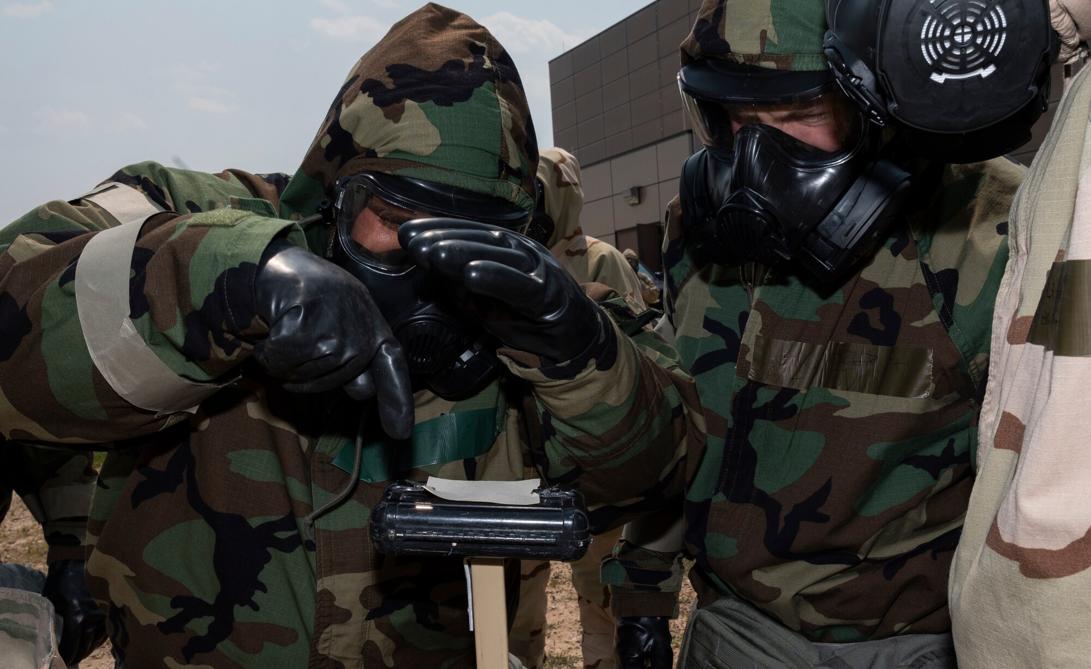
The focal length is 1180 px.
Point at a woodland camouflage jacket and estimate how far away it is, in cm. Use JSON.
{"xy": [839, 420], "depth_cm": 114.6}
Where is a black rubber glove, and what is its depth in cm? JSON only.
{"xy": [328, 335], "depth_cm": 89.3}
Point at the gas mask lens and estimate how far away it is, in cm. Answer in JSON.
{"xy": [789, 118], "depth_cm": 115.1}
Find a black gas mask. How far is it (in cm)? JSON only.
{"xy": [783, 171], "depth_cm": 112.6}
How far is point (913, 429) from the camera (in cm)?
111.0
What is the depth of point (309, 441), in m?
1.139
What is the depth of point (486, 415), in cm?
118.0
